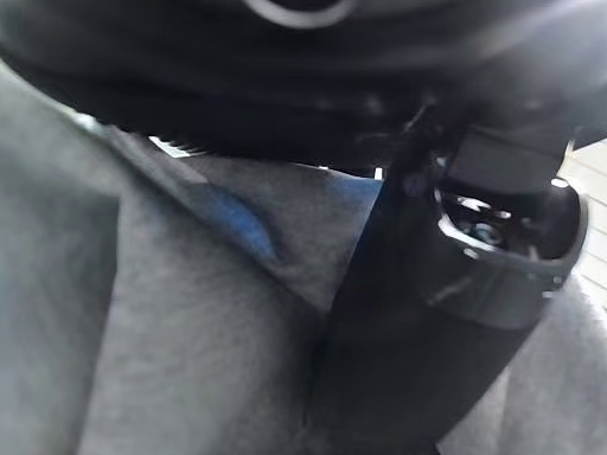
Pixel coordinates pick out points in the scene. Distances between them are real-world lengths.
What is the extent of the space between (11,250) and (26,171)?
19 millimetres

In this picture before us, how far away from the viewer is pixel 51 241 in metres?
0.085

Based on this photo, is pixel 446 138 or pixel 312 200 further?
pixel 312 200

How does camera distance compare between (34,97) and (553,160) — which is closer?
(553,160)

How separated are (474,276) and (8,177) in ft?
0.328

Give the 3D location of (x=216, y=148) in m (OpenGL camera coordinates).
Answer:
(-0.019, 0.018, -0.083)

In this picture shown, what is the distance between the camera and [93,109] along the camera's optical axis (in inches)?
2.81

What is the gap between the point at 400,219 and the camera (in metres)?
0.070

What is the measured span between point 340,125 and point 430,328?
0.144ft

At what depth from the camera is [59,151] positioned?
90 mm

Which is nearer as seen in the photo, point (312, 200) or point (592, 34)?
point (592, 34)

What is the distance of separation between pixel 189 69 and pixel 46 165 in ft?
0.172

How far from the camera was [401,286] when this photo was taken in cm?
7.0

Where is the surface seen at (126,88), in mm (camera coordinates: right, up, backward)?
(-29, 23, -64)

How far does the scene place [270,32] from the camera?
2.01 inches

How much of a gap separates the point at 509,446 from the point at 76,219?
116 millimetres

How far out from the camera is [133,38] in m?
0.053

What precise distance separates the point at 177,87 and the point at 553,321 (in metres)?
0.098

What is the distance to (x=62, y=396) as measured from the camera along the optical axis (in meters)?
0.074

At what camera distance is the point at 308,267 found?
8.5 centimetres

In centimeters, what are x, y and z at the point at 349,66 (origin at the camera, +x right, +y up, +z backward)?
(0.7, 2.4, -5.4)
